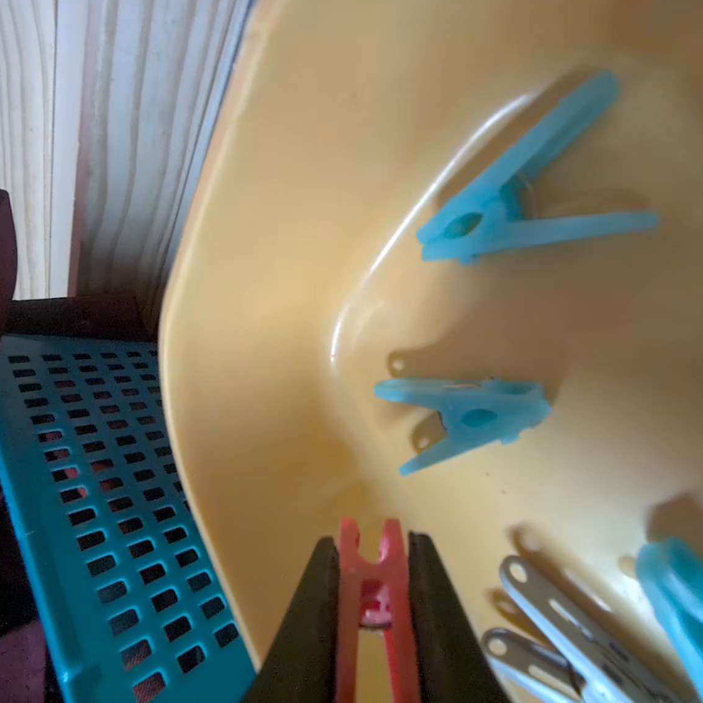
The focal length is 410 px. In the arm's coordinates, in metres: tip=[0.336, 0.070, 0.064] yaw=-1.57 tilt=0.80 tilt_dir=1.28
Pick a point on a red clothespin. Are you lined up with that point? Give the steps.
Red clothespin: at (371, 596)
Going straight down, the gripper lands at: (482, 472)
Error right in the picture ~ 0.009 m (measured in the arm's xy plane; from this camera angle, the point appears left of the landing spot)
Error up in the picture ~ 0.004 m
Picture right, in the arm's axes = (cos(yaw), sin(yaw)) = (cos(-1.57), sin(-1.57)) = (0.001, -1.000)
Picture up, in the arm's axes = (-sin(yaw), cos(yaw)) = (1.000, 0.001)
Move = error right * picture right + error up * picture up = 0.009 * (0.001, -1.000) + 0.004 * (1.000, 0.001) = (0.004, -0.009) m
Target = tip + move = (0.336, 0.070) + (0.004, -0.009) = (0.340, 0.061) m
Distance to move = sqrt(0.004**2 + (-0.009)**2) = 0.010 m
Lined up (within 0.02 m)? 0.010 < 0.02, so yes
